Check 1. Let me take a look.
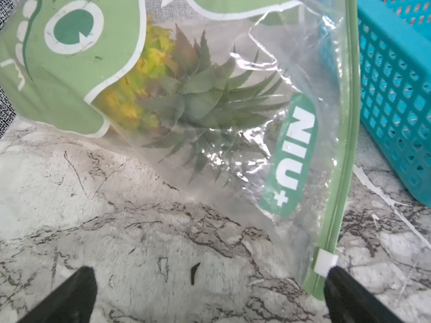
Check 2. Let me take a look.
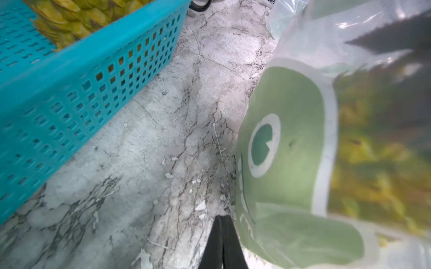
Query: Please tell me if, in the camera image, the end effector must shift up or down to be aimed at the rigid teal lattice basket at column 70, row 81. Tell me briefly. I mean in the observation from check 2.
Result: Should be up.
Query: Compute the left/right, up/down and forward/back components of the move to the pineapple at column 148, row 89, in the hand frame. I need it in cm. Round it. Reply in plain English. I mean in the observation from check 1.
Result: Should be 4 centimetres to the left, 5 centimetres up and 9 centimetres forward.
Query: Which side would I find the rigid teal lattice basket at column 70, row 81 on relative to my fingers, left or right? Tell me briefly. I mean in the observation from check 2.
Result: Hmm, left.
